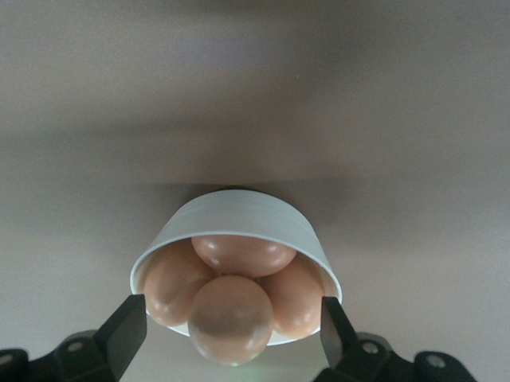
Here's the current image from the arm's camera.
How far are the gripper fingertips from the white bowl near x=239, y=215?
about 5.1 cm

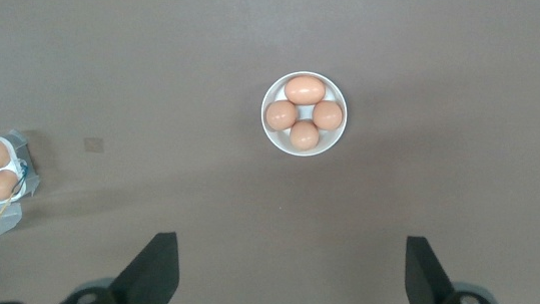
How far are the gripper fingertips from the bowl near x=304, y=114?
about 41.2 cm

